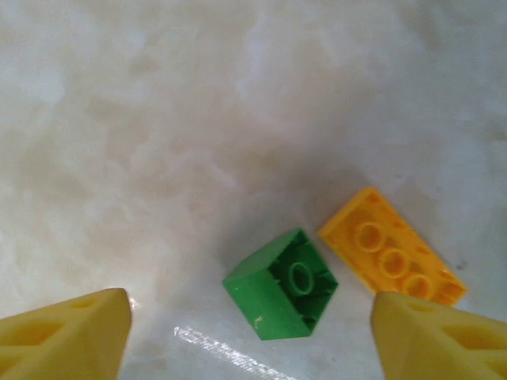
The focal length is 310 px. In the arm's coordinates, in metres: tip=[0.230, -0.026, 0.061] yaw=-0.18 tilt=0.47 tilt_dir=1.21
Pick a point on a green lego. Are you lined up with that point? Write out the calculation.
Green lego: at (282, 286)
Going straight down, the gripper lands at: (244, 281)
Offset right in the picture ≈ 0.016 m
Offset up in the picture ≈ -0.003 m
Picture right, in the arm's axes = (cos(yaw), sin(yaw)) = (cos(-0.18), sin(-0.18)) = (0.984, -0.179)
Picture up, in the arm's axes = (-sin(yaw), cos(yaw)) = (0.179, 0.984)
Move = offset right × picture right + offset up × picture up = 0.016 × (0.984, -0.179) + (-0.003) × (0.179, 0.984) = (0.015, -0.006) m
New position = tip + move = (0.230, -0.026) + (0.015, -0.006) = (0.245, -0.032) m
Length of the move = √(0.015² + (-0.006)²) = 0.016 m
Lined up (within 0.02 m)? 0.016 < 0.02, so yes
